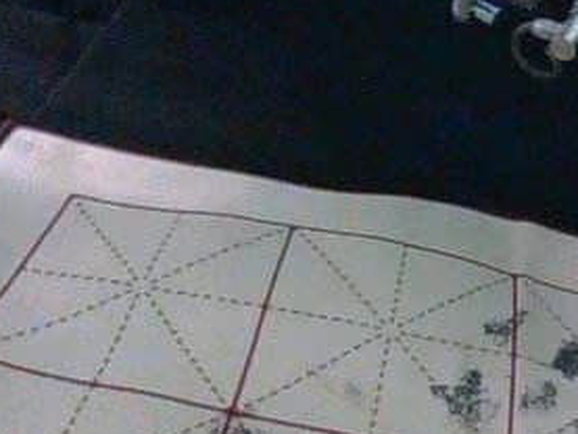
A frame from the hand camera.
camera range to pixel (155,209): 37 centimeters
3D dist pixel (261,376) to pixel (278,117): 17 centimeters
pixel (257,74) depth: 47 centimeters
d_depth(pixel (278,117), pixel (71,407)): 15 centimeters
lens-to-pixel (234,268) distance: 34 centimeters
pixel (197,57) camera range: 48 centimeters
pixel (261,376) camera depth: 30 centimeters
